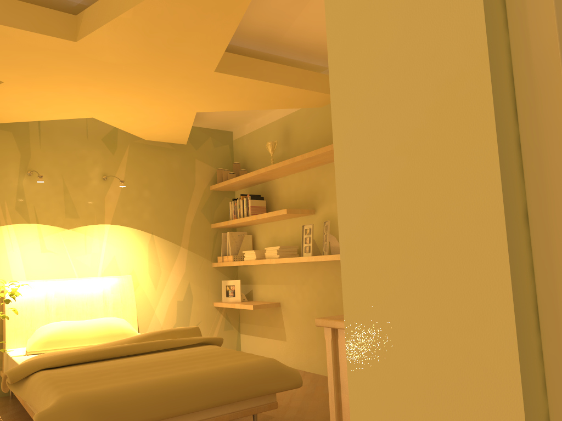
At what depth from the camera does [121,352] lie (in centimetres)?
284

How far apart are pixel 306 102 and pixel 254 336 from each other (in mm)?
2418

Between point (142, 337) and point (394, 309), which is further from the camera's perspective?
point (142, 337)

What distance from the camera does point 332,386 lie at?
5.67 feet

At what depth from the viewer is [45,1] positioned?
264cm

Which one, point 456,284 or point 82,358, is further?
point 82,358

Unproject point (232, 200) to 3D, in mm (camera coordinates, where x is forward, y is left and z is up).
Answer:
(4866, 480, 102)

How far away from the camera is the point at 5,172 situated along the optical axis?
401 centimetres

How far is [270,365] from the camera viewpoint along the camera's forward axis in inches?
99.7

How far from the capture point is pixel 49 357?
2.63 metres

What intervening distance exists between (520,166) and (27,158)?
167 inches

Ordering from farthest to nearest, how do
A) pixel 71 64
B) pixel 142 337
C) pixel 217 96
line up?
pixel 217 96 → pixel 142 337 → pixel 71 64

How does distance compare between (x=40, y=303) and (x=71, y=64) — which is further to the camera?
(x=40, y=303)

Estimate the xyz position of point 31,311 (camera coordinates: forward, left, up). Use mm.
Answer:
(3847, 1976, -800)

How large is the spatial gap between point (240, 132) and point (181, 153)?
0.67 m

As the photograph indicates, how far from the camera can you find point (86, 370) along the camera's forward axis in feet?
8.27

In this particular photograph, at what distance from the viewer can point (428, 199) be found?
0.78 metres

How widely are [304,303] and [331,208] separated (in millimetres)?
891

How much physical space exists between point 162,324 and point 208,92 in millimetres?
2340

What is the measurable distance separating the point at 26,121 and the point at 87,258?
1273 mm

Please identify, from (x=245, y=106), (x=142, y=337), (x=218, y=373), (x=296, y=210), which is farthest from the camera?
(x=296, y=210)

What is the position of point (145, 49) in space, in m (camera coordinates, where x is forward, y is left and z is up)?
(2.72, 0.75, 0.90)

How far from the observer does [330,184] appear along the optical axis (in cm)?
400
